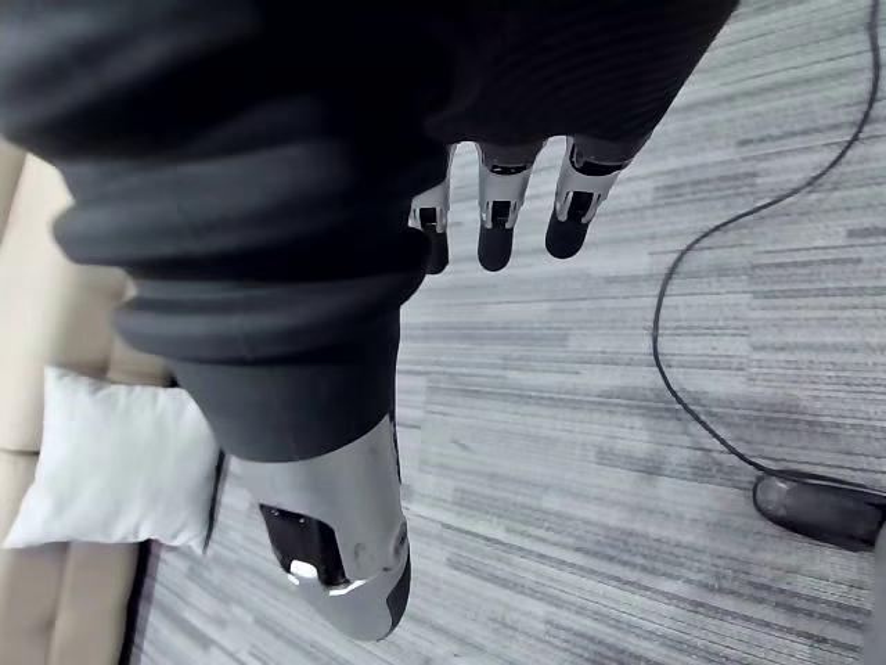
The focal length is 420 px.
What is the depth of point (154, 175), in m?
0.046
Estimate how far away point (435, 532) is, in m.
0.713
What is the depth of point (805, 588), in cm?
45.3
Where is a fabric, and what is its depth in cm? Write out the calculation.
Location: (128, 453)
Endpoints: (104, 542), (131, 387)
Apparent size = sqrt((131 - 104)^2 + (542 - 387)^2) = 157 px
Actual size ≈ 36.2 cm
Depth = focal length * actual size / apparent size = 420 * 36.2 / 157 = 96.8 cm
